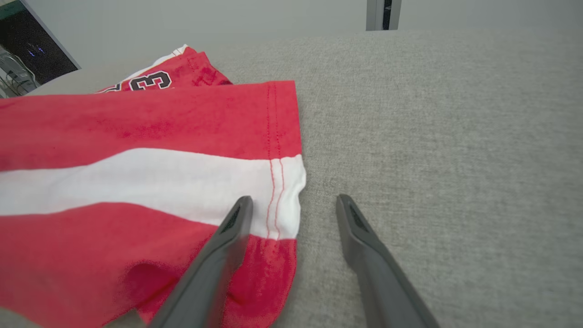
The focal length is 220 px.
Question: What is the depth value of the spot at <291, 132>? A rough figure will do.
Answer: Roughly 5 inches from the viewpoint.

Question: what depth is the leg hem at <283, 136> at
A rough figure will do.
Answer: 5 inches.

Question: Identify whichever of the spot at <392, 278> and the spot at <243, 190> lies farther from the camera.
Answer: The spot at <243, 190> is more distant.

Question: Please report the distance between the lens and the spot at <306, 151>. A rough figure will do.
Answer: Approximately 5 inches.

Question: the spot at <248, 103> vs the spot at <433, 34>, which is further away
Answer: I'd go with the spot at <433, 34>.

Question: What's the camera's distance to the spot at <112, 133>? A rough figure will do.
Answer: The depth is 5 inches.

